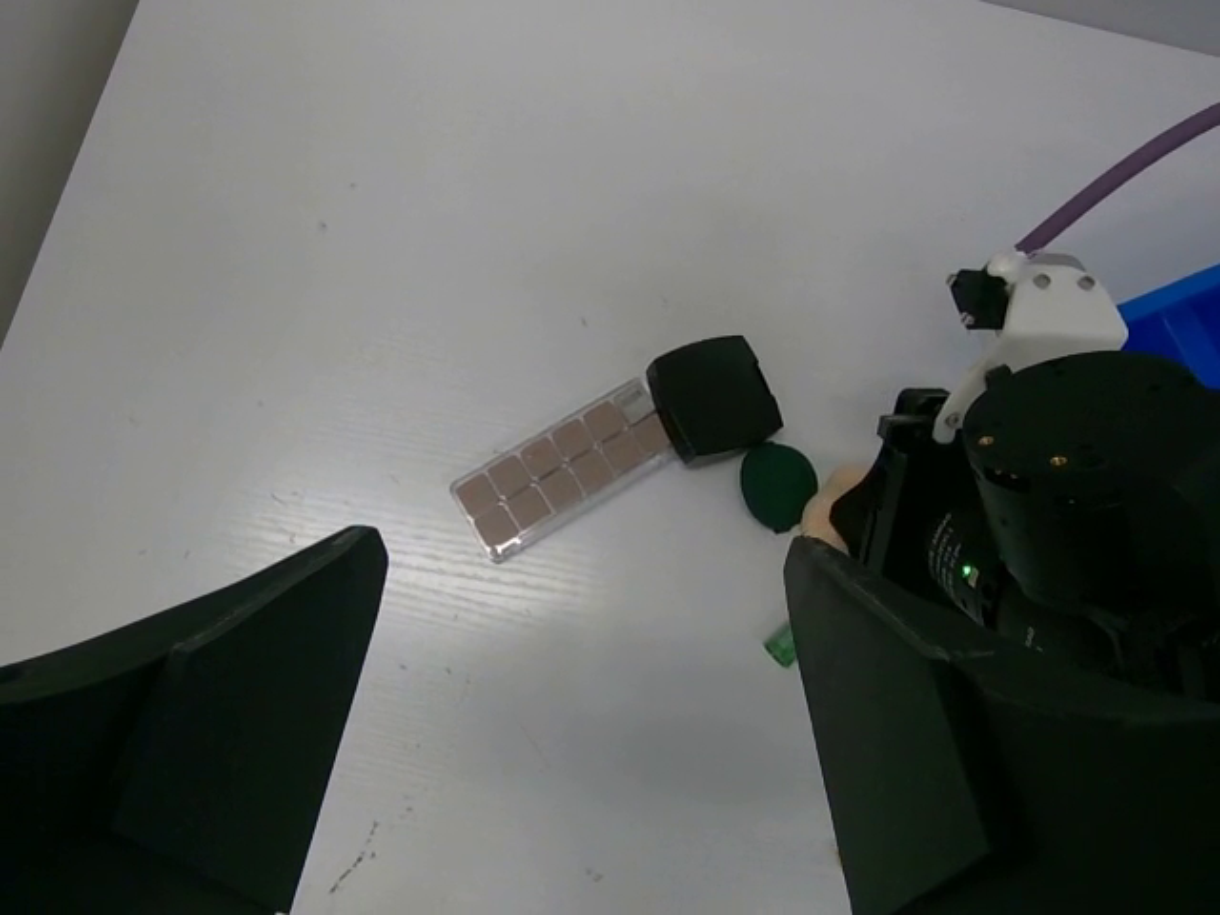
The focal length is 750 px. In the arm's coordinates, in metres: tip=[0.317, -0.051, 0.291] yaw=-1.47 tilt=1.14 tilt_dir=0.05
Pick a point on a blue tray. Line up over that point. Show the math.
Blue tray: pixel (1163, 334)
Going straight down, the gripper lands at: (544, 617)
Gap right in the picture ≈ 0.344 m
Gap up in the picture ≈ 0.159 m
Picture right, in the arm's axes = (cos(yaw), sin(yaw)) = (cos(-1.47), sin(-1.47)) = (0.101, -0.995)
Picture up, in the arm's axes = (-sin(yaw), cos(yaw)) = (0.995, 0.101)
Move = gap right × picture right + gap up × picture up = 0.344 × (0.101, -0.995) + 0.159 × (0.995, 0.101) = (0.193, -0.326) m
Goal = tip + move = (0.317, -0.051) + (0.193, -0.326) = (0.510, -0.377) m
Distance to move = √(0.193² + (-0.326)²) = 0.379 m
Lined up already (within 0.02 m)? 0.379 ≥ 0.02, so no
